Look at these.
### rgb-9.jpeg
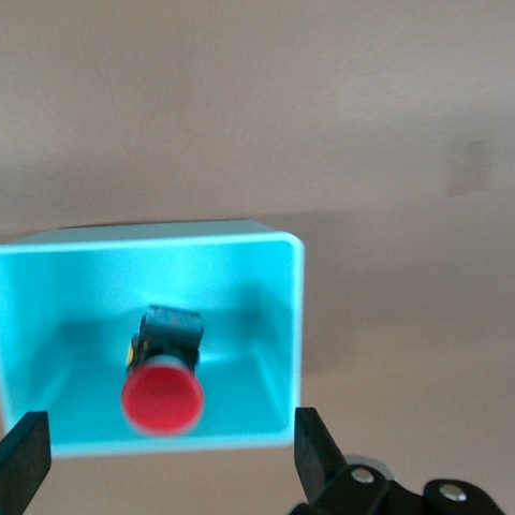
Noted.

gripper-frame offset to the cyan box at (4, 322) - Left by 8.5 cm; up by 3.0 cm; forward by 4.0 cm
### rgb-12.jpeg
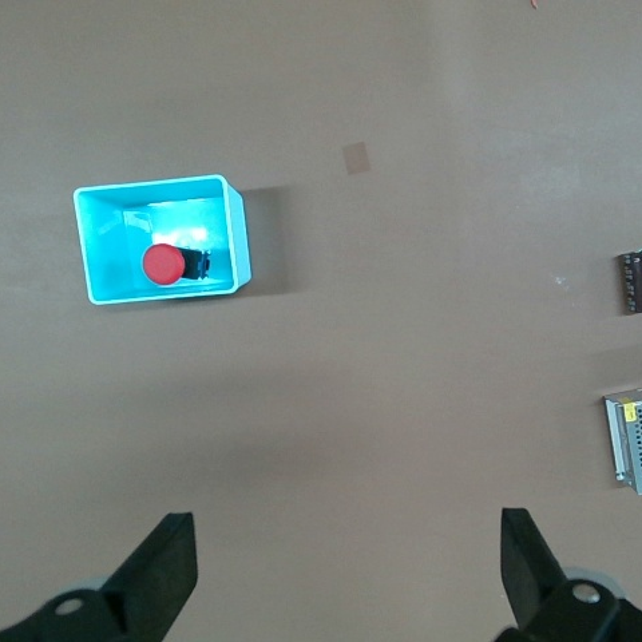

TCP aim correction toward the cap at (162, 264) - Left by 19.3 cm; up by 9.2 cm
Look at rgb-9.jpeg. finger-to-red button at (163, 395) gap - 3.0 cm
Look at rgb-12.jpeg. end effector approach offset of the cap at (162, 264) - 31.7 cm
